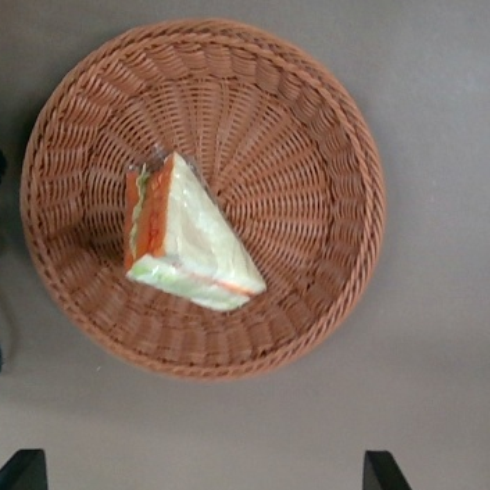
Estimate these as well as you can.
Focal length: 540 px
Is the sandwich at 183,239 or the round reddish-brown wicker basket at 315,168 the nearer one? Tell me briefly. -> The sandwich, I think.
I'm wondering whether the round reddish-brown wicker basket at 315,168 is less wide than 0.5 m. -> yes
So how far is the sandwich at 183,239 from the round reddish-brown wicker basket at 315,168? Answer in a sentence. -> I get 0.143 m.
